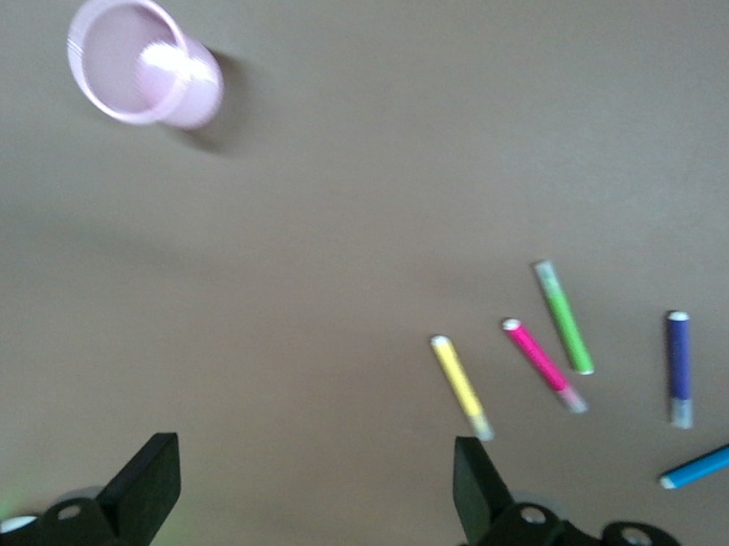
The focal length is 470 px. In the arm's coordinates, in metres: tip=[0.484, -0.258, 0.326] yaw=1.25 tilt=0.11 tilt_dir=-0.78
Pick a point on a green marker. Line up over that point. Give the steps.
Green marker: pixel (558, 305)
Spot straight below the gripper: (352, 287)
Error right in the picture ≈ 0.209 m
Error up in the picture ≈ -0.019 m
Picture right, in the arm's axes = (cos(yaw), sin(yaw)) = (cos(1.25), sin(1.25)) = (0.315, 0.949)
Picture up, in the arm's axes = (-sin(yaw), cos(yaw)) = (-0.949, 0.315)
Move = error right · picture right + error up · picture up = 0.209 · (0.315, 0.949) + (-0.019) · (-0.949, 0.315) = (0.084, 0.192) m
Target = tip + move = (0.484, -0.258) + (0.084, 0.192) = (0.568, -0.066) m
Length of the move = √(0.084² + 0.192²) = 0.210 m
Lined up already (within 0.02 m)? 0.210 ≥ 0.02, so no
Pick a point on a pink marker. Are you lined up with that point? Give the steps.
Pink marker: pixel (513, 327)
Spot straight below the gripper: (352, 287)
Error right in the picture ≈ 0.167 m
Error up in the picture ≈ -0.043 m
Picture right, in the arm's axes = (cos(yaw), sin(yaw)) = (cos(1.25), sin(1.25)) = (0.315, 0.949)
Picture up, in the arm's axes = (-sin(yaw), cos(yaw)) = (-0.949, 0.315)
Move = error right · picture right + error up · picture up = 0.167 · (0.315, 0.949) + (-0.043) · (-0.949, 0.315) = (0.093, 0.145) m
Target = tip + move = (0.484, -0.258) + (0.093, 0.145) = (0.577, -0.113) m
Length of the move = √(0.093² + 0.145²) = 0.172 m
Lined up (within 0.02 m)? 0.172 ≥ 0.02, so no
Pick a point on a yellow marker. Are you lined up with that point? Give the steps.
Yellow marker: pixel (441, 342)
Spot straight below the gripper: (352, 287)
Error right in the picture ≈ 0.093 m
Error up in the picture ≈ -0.060 m
Picture right, in the arm's axes = (cos(yaw), sin(yaw)) = (cos(1.25), sin(1.25)) = (0.315, 0.949)
Picture up, in the arm's axes = (-sin(yaw), cos(yaw)) = (-0.949, 0.315)
Move = error right · picture right + error up · picture up = 0.093 · (0.315, 0.949) + (-0.060) · (-0.949, 0.315) = (0.086, 0.069) m
Target = tip + move = (0.484, -0.258) + (0.086, 0.069) = (0.570, -0.189) m
Length of the move = √(0.086² + 0.069²) = 0.110 m
Lined up (within 0.02 m)? 0.110 ≥ 0.02, so no
